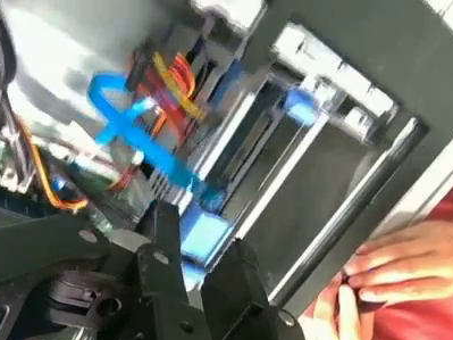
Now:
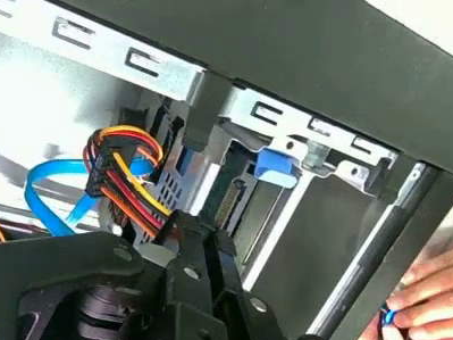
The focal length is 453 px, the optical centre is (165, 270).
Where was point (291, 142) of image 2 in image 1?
[319, 83]
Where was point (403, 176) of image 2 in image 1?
[399, 128]
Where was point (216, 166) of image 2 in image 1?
[252, 96]
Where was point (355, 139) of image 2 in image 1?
[370, 87]
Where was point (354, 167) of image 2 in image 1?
[362, 115]
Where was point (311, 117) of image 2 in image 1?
[342, 60]
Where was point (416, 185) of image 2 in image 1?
[407, 139]
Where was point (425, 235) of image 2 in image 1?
[406, 186]
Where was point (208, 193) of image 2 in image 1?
[239, 121]
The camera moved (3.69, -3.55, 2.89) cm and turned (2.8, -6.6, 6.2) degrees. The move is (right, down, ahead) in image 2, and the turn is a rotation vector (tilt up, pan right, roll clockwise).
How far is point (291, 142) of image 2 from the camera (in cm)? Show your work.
Same point in image 1: (319, 83)
Lens distortion: small
With the camera's turn undone = (319, 83) rotated by (-2.8, 6.6, -6.2) degrees = (355, 82)
Parallax in x = 355 - 291 = 64 px
Pixels from centre = 355 - 165 = 190 px
Depth = (focal length * move right - pixels from centre * move ahead) / parallax = (453 * 3.69 - 190 * 2.89) / 64 = (1671.57 - 549.1) / 64 = 1122.47 / 64 = 17.5 cm
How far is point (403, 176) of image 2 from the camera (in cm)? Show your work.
Same point in image 1: (399, 128)
Lens distortion: small
With the camera's turn undone = (399, 128) rotated by (-2.8, 6.6, -6.2) degrees = (448, 115)
Parallax in y = 115 - 176 = -61 px
Pixels from centre = 115 - 270 = -155 px
Depth = (focal length * move down - pixels from centre * move ahead) / parallax = (453 * (-3.55) - (-155) * 2.89) / (-61) = (-1608.15 - (-447.95)) / (-61) = -1160.2 / (-61) = 19.0 cm
